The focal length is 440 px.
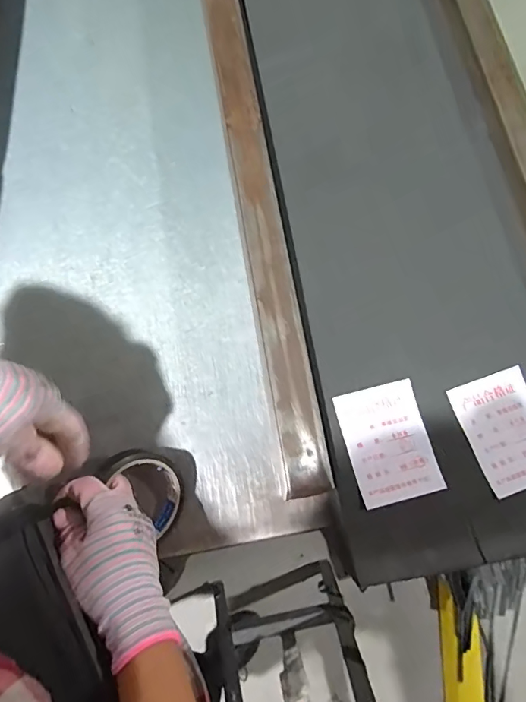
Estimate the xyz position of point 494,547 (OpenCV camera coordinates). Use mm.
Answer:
(198, 169, 387)

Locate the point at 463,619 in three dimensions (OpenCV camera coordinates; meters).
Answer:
(0.492, 0.666, 1.112)

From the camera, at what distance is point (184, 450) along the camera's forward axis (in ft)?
1.521

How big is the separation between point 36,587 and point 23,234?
15.50 inches

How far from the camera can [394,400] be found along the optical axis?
42.6cm

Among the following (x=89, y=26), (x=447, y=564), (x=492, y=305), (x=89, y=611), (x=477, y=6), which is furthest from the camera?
(x=89, y=26)

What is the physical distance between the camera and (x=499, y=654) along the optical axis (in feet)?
3.699

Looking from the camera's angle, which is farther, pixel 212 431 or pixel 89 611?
pixel 212 431

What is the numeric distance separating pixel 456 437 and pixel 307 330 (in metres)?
0.171

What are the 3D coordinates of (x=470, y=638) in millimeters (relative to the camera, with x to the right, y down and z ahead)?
(503, 705, 1099)

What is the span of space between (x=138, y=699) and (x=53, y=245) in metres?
0.458

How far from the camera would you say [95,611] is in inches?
12.42

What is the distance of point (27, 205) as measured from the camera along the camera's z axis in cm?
54.1

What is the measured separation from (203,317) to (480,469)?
12.52 inches

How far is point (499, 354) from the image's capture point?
17.28 inches

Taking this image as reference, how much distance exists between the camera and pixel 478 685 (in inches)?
41.82

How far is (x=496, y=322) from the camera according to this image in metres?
0.448

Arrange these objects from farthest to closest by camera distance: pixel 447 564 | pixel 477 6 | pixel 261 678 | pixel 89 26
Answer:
pixel 261 678 → pixel 89 26 → pixel 477 6 → pixel 447 564

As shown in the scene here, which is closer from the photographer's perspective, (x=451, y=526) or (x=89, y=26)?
(x=451, y=526)

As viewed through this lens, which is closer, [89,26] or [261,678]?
[89,26]

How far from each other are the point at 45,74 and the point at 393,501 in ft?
2.225

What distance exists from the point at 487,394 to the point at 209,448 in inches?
11.03

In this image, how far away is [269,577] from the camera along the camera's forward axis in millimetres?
1170
